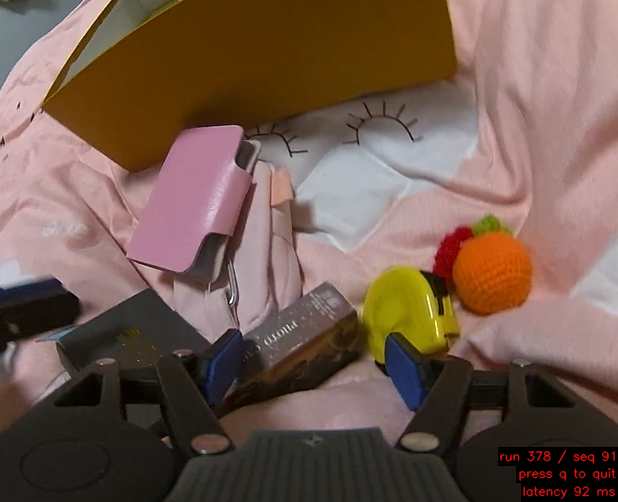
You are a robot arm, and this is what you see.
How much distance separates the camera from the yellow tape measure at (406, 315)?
17.0 cm
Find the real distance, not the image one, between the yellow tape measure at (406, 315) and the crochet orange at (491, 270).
4.8 cm
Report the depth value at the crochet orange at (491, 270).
15.1 cm
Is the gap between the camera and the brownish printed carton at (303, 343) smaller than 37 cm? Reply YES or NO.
YES
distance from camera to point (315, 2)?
15.3 cm
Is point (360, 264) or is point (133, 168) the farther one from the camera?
Point (133, 168)
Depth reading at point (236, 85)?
21.3 cm
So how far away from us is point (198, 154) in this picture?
22.4 cm
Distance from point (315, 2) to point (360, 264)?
15.3 cm
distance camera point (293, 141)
25.3 cm
